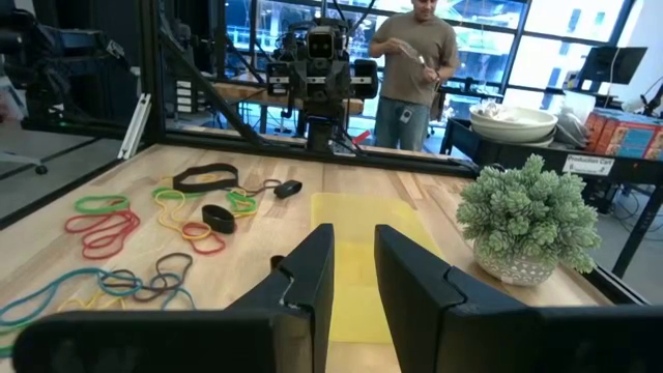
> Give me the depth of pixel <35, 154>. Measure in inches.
Roughly 103.8 inches.
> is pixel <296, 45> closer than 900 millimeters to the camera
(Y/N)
Y
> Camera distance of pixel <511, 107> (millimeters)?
Approximately 1369 millimeters.
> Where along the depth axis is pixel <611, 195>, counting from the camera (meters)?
Roughly 2.862 meters.
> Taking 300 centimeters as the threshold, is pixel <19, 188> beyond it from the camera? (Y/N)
N
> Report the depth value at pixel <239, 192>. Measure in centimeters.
56.2 centimeters from the camera.
